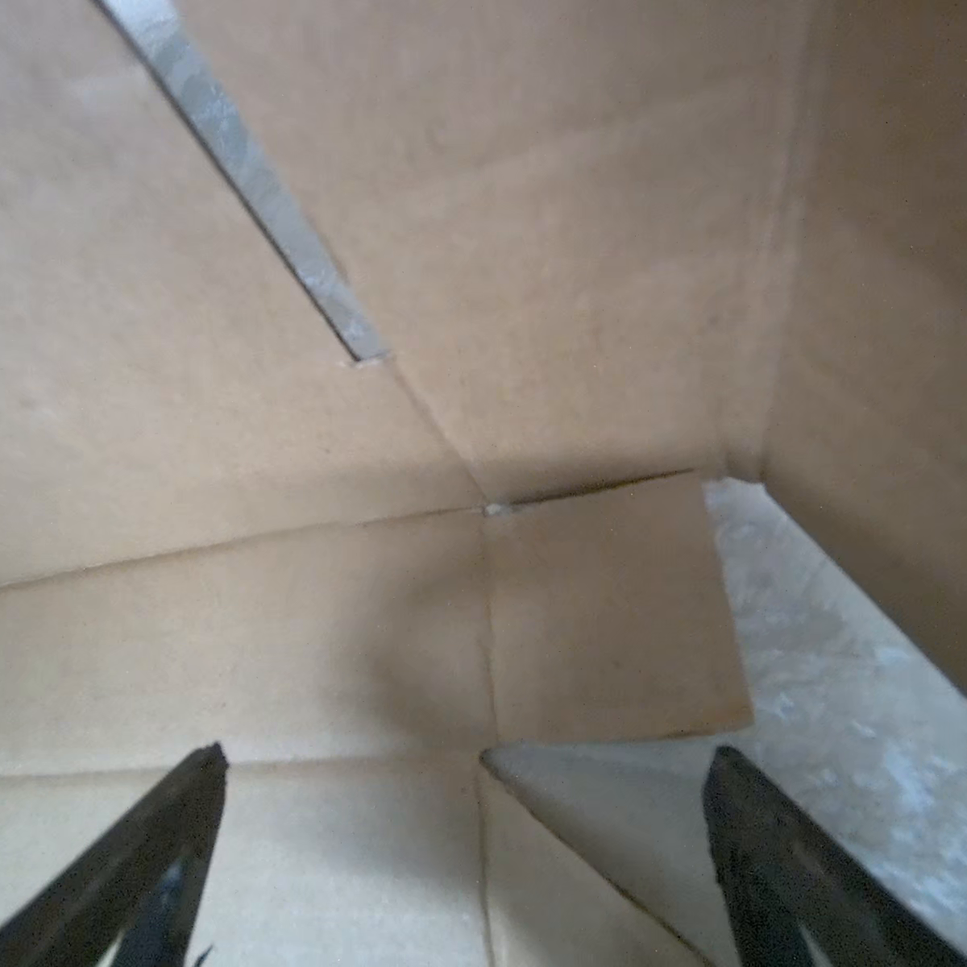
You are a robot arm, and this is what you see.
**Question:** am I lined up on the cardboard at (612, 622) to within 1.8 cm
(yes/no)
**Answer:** no

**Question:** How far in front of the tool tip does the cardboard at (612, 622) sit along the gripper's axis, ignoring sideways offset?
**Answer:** The cardboard at (612, 622) is 2.8 cm ahead.

